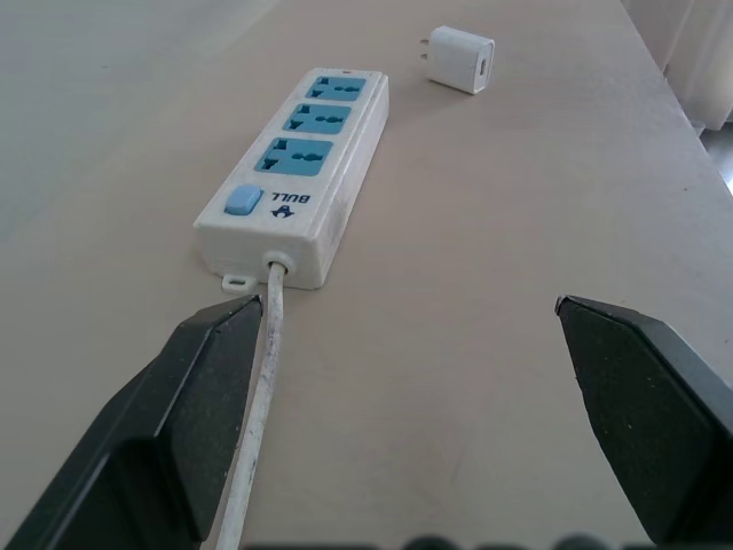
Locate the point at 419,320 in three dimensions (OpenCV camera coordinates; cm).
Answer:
(2.2, 1.8, 19.0)

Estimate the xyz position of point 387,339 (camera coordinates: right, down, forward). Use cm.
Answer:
(0.9, 2.6, 18.4)

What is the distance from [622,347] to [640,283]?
150 millimetres

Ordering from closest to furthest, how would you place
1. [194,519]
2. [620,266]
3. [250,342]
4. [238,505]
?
[194,519] → [250,342] → [238,505] → [620,266]

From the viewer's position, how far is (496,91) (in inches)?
13.48

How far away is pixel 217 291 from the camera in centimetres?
20.8

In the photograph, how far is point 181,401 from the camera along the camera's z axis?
62mm

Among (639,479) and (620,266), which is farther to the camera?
(620,266)

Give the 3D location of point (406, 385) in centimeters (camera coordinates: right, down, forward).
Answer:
(1.5, 4.0, 16.7)

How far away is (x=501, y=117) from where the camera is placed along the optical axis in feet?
1.030

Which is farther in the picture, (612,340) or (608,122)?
(608,122)

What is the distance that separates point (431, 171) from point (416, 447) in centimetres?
16.9

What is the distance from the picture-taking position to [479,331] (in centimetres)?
18.4

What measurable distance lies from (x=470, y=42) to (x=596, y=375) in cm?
30.1

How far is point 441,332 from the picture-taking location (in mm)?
184

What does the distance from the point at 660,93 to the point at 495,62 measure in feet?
0.416

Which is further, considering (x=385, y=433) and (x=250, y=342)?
(x=385, y=433)

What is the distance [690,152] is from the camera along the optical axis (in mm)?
277

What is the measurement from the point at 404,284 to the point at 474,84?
206mm

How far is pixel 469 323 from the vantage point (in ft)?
0.614

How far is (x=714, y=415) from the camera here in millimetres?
59

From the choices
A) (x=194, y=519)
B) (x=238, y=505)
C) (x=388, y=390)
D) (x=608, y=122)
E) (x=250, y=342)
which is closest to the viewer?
(x=194, y=519)

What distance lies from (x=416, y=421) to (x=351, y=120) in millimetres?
163
